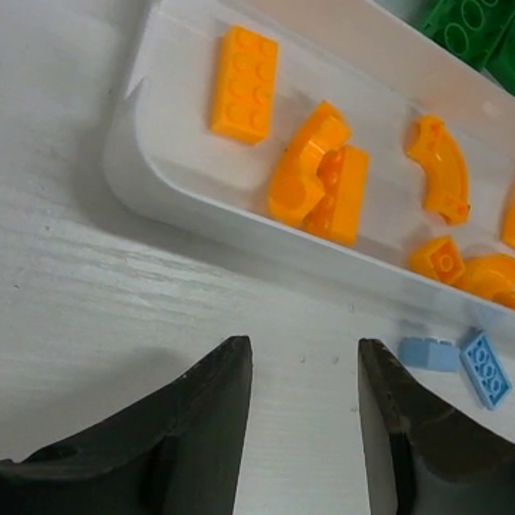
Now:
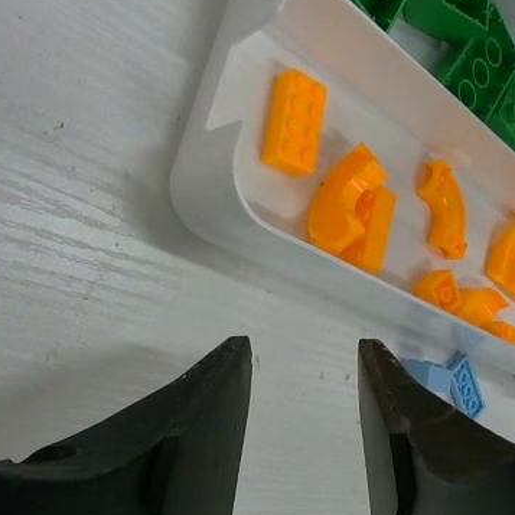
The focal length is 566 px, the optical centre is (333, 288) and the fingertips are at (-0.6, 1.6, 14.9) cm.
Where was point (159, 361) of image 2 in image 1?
[109, 350]
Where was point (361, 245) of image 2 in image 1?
[329, 213]
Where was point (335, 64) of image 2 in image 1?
[288, 17]
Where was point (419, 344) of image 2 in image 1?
[423, 321]
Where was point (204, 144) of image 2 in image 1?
[122, 115]
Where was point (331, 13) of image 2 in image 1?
out of view
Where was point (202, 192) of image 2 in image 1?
[128, 167]
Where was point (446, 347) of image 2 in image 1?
[457, 323]
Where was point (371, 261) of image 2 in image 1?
[343, 229]
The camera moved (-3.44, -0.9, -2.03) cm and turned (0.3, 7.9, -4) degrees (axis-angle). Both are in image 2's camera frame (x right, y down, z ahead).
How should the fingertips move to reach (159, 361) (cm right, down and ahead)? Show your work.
Same point in image 1: (109, 350)
Lens distortion: small
Without the rotation = (109, 350) rotated by (-0.3, -7.9, 4) degrees = (8, 338)
Disparity in x = 8 - 159 = -151 px
Pixels from centre = 8 - 333 = -325 px
Depth = (focal length * move right - pixels from centre * move ahead) / disparity = (566 * (-3.44) - (-325) * (-2.03)) / (-151) = (-1947.04 - 659.75) / (-151) = -2606.79 / (-151) = 17.3 cm
Right of the camera = (x - centre x) * depth / focal length = (159 - 333) * 17.3 / 566 = -5.3 cm
Down from the camera = (y - centre y) * depth / focal length = (361 - 288) * 17.3 / 566 = 2.2 cm
Offset = (right, down, depth) - fingertips = (-5.3, 2.2, 17.3) - (-0.6, 1.6, 14.9) = (-4.7, 0.6, 2.4) cm
Between the fingers? no
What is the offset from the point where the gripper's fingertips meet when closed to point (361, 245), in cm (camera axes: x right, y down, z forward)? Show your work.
Same point in image 1: (329, 213)
Lens distortion: small
Without the rotation = (329, 213) rotated by (-0.3, -7.9, 4) degrees = (256, 212)
Disparity in x = 256 - 361 = -105 px
Pixels from centre = 256 - 333 = -77 px
Depth = (focal length * move right - pixels from centre * move ahead) / disparity = (566 * (-3.44) - (-77) * (-2.03)) / (-105) = (-1947.04 - 156.31) / (-105) = -2103.35 / (-105) = 20.0 cm
Right of the camera = (x - centre x) * depth / focal length = (361 - 333) * 20.0 / 566 = 1.0 cm
Down from the camera = (y - centre y) * depth / focal length = (245 - 288) * 20.0 / 566 = -1.5 cm
Offset = (right, down, depth) - fingertips = (1.0, -1.5, 20.0) - (-0.6, 1.6, 14.9) = (1.6, -3.1, 5.1) cm
Between the fingers? no
